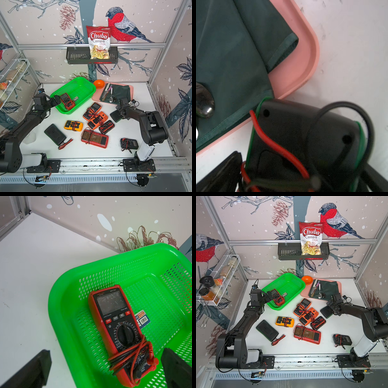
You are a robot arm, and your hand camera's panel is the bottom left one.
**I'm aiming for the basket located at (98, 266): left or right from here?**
It's left for the basket located at (98, 266).

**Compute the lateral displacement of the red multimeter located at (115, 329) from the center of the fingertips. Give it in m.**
0.016 m right, more or less.

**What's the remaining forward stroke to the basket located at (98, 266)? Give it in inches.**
Looks like 6.3 in.

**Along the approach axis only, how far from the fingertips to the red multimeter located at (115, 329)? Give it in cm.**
The red multimeter located at (115, 329) is 10.3 cm ahead.

